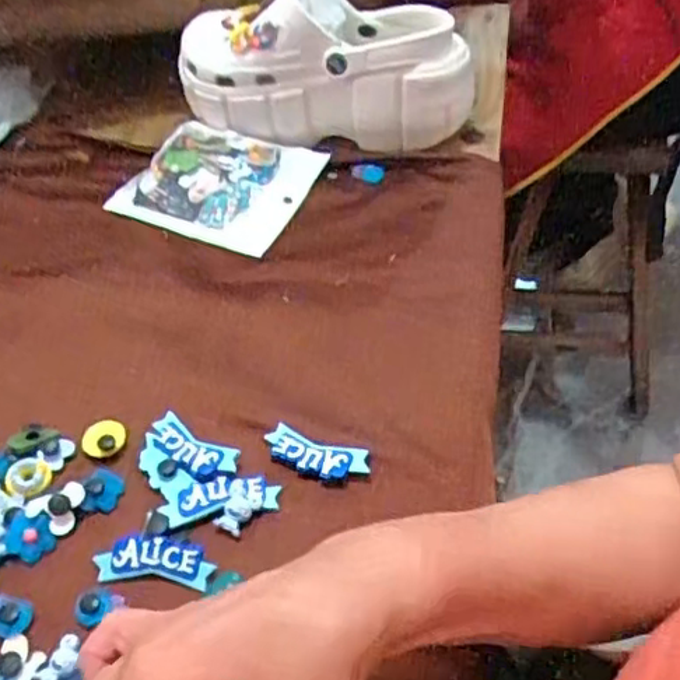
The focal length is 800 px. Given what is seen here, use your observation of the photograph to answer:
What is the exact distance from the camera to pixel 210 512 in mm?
425

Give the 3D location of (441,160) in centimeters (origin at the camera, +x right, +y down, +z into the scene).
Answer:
(7.8, -13.9, 61.8)

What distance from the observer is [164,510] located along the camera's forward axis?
42.9 cm

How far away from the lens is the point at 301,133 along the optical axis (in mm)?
638

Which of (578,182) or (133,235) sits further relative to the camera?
(578,182)

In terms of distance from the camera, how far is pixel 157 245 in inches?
23.33

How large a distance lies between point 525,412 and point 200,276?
84.1 cm

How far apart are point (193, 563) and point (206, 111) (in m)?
0.398

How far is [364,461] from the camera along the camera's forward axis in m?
0.436

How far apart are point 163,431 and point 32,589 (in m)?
0.107

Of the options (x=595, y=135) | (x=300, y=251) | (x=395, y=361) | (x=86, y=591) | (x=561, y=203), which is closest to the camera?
(x=86, y=591)

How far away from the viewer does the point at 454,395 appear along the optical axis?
0.472 meters

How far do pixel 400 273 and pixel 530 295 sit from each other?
0.653m

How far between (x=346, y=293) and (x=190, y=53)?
0.257 metres

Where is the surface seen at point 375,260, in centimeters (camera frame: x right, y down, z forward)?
(2.5, -5.5, 55.8)

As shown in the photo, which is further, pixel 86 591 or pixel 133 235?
pixel 133 235

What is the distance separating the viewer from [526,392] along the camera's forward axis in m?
1.260

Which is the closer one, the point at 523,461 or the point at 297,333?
the point at 297,333

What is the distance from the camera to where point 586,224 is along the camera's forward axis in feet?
3.668

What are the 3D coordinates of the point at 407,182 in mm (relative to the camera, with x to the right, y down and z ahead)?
(52, -120, 609)

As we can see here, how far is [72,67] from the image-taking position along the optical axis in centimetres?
70.8

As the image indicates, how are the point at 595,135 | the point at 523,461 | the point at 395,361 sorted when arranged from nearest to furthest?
the point at 395,361 < the point at 595,135 < the point at 523,461

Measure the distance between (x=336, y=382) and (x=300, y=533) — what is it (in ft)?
0.335
